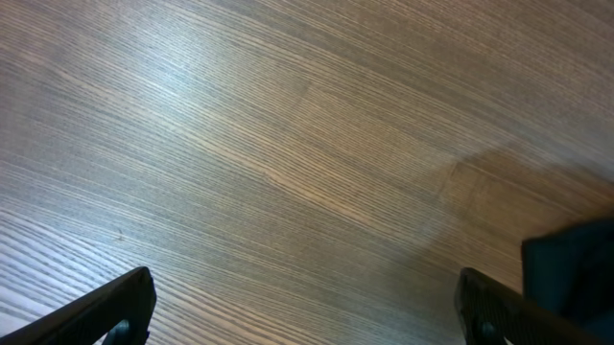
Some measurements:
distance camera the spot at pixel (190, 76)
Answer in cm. 27.7 cm
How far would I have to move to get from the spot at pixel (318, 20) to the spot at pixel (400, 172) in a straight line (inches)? 6.3 in
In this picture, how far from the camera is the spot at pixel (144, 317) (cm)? 9.0 cm
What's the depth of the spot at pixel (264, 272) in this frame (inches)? 11.8 in
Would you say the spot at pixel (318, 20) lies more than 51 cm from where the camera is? No
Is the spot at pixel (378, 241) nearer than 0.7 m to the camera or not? Yes
